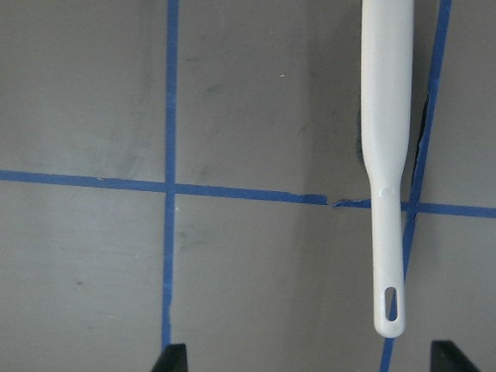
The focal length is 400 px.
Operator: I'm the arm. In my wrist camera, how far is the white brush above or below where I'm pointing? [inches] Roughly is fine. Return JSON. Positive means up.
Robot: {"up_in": 7}
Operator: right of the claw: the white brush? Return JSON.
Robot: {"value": true}
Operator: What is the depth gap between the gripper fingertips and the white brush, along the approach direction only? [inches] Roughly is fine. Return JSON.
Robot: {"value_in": 6}
